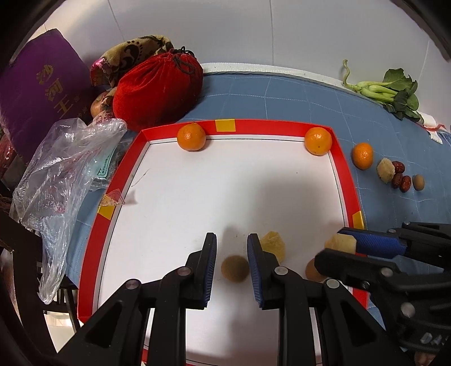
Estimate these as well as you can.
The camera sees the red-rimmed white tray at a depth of 18.3 centimeters.
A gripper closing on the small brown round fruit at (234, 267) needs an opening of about 2.4 centimeters.
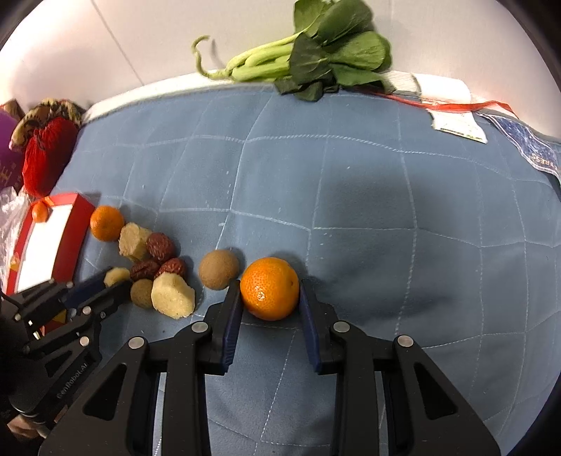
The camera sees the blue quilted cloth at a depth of 11.2 centimeters.
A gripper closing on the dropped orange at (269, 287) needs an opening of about 3.0 centimeters.
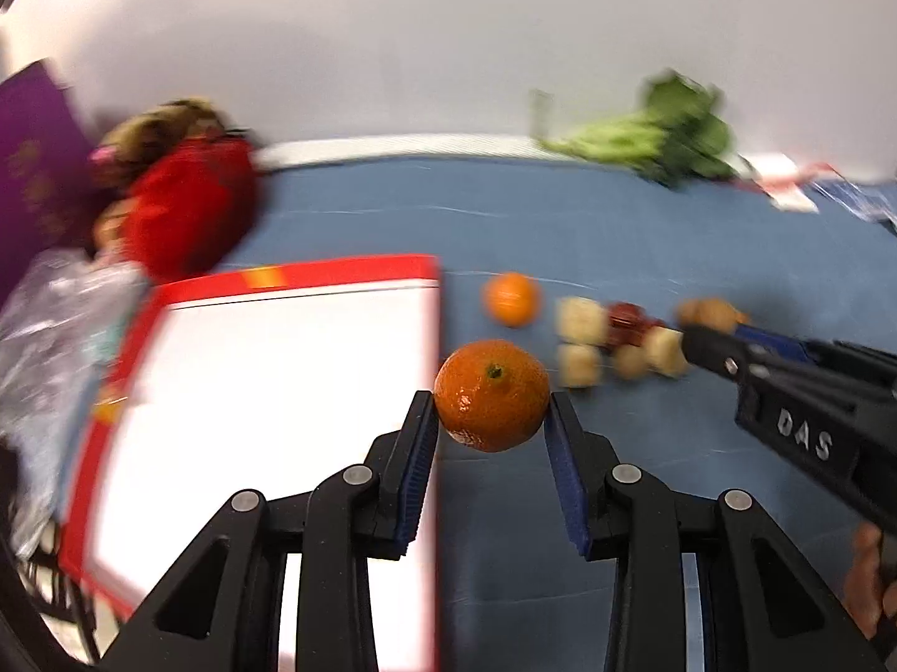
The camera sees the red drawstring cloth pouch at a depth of 26.4 centimeters.
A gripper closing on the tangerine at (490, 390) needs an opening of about 3.3 centimeters.
